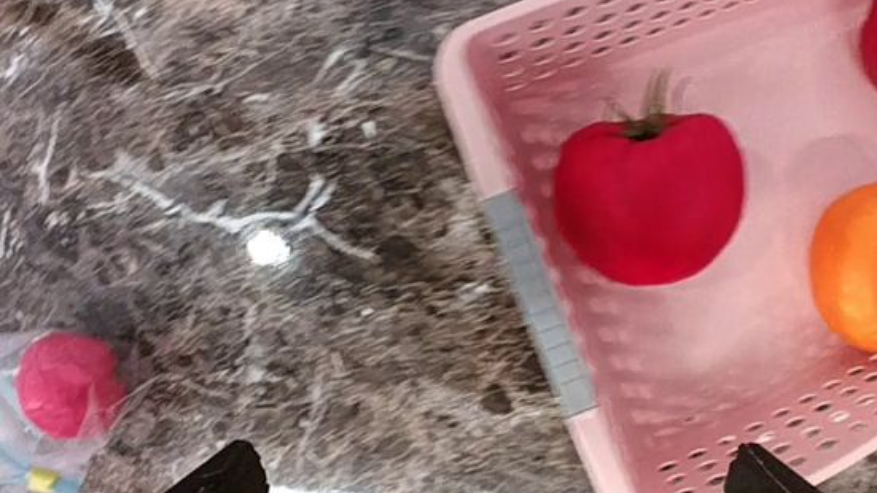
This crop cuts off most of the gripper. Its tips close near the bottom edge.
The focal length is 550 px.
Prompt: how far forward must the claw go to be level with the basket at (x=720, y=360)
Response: Approximately 12.7cm

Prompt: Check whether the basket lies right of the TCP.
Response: Yes

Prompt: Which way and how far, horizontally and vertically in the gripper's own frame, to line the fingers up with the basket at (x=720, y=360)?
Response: Right 10.9cm, down 8.6cm

